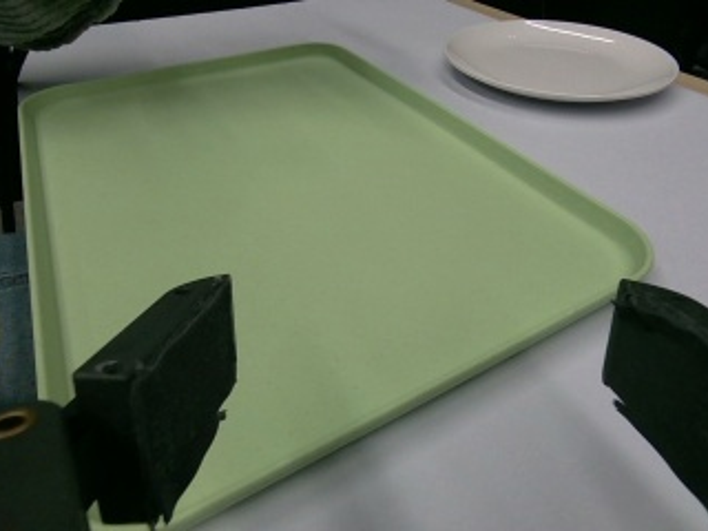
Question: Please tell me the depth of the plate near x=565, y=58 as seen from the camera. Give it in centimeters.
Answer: 44.8

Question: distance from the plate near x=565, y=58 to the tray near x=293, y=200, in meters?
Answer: 0.328

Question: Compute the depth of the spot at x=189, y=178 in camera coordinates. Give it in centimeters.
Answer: 30.9

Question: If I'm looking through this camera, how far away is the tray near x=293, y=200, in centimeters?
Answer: 28.6

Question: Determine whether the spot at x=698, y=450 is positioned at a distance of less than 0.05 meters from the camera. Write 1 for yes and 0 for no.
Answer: 0

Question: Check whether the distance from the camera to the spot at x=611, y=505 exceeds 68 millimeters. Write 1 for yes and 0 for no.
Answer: 1

